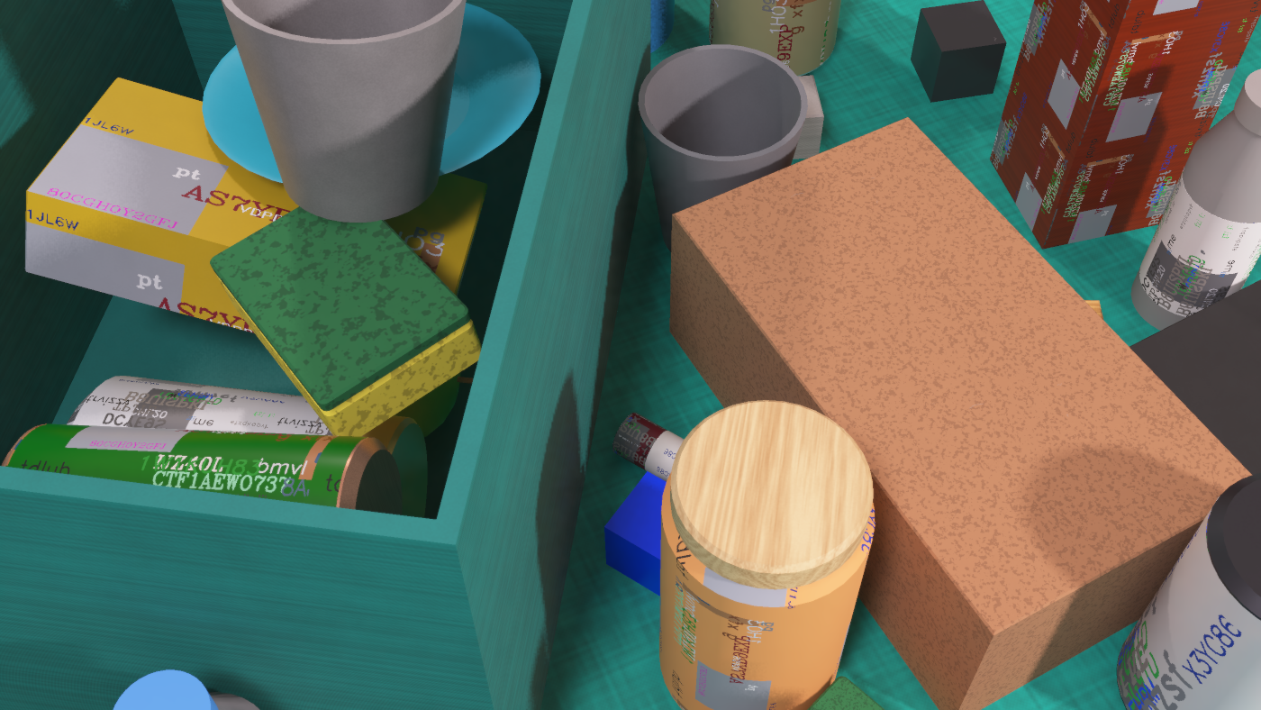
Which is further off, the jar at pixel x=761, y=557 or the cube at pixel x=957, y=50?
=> the cube
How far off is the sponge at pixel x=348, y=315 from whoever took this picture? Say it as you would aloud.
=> fifty centimetres
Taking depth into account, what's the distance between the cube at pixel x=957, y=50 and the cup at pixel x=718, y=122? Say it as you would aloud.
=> fifteen centimetres
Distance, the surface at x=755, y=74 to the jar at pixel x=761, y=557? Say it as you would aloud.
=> thirty-one centimetres
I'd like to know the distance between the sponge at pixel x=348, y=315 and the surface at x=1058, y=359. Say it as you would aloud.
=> twenty-eight centimetres
